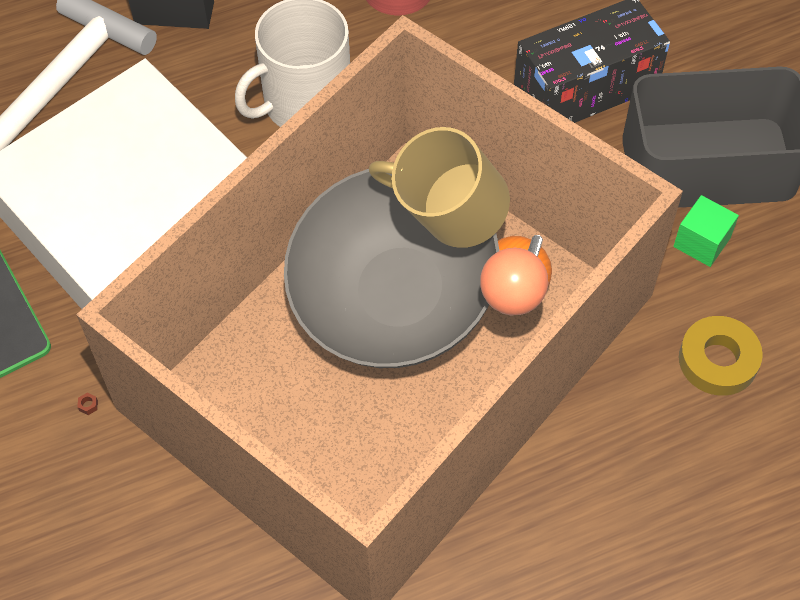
| sensor-to-ball at (514, 281) distance | 1.1 m |
| distance the box at (110, 178) to the block at (705, 230) | 0.5 m |
| lens-to-spot at pixel (91, 23) distance | 1.4 m |
| the spot at pixel (353, 196) range from camera | 1.3 m |
| spatial distance the spot at pixel (149, 167) to the ball at (514, 281) | 0.4 m |
| the block at (705, 230) depth | 1.3 m |
| distance between the spot at pixel (273, 431) and the spot at pixel (470, 7) | 0.5 m |
